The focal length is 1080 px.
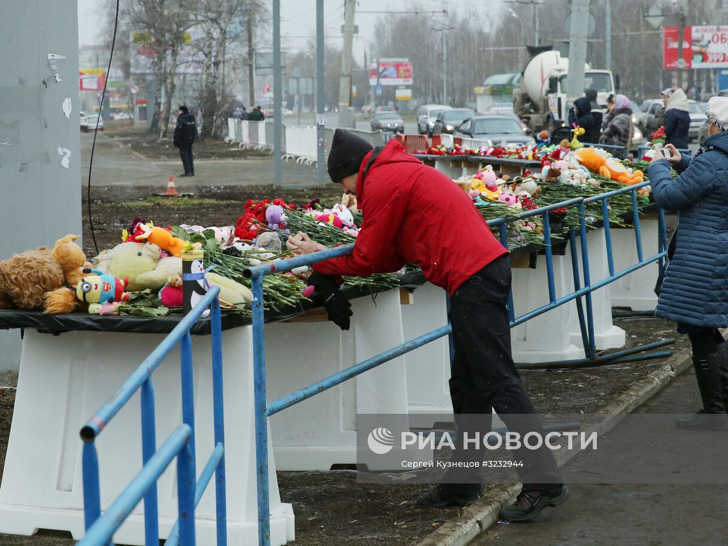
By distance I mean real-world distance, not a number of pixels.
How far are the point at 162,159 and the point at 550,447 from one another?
34193 millimetres

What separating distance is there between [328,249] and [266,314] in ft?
1.79

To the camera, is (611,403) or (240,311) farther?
(611,403)

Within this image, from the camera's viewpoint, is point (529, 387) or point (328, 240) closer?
point (328, 240)

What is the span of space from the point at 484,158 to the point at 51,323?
11564 mm

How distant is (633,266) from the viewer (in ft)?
26.5

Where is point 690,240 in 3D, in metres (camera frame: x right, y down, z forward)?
(1.81, -0.18, 5.99)

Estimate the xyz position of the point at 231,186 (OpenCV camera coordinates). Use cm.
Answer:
(-304, -200, 2479)

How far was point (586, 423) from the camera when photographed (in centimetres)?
604

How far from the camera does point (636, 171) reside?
9.48m

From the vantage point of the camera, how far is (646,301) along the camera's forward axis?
9.92m

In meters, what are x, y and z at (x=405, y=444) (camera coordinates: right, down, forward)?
(0.20, 0.85, 5.36)

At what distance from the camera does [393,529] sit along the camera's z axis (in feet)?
14.5

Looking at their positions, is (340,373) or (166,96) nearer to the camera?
(340,373)

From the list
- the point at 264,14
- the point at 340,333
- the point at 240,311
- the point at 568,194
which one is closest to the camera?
the point at 240,311

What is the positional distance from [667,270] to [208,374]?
9.84 ft

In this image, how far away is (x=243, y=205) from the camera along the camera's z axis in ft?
64.1

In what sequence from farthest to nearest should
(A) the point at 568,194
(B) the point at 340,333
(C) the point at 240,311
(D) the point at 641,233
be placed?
(D) the point at 641,233
(A) the point at 568,194
(B) the point at 340,333
(C) the point at 240,311

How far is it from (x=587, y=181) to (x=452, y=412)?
313 cm

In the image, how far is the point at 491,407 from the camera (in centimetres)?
502

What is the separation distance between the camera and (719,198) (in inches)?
232

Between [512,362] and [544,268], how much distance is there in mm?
3185

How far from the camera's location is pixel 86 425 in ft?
6.77
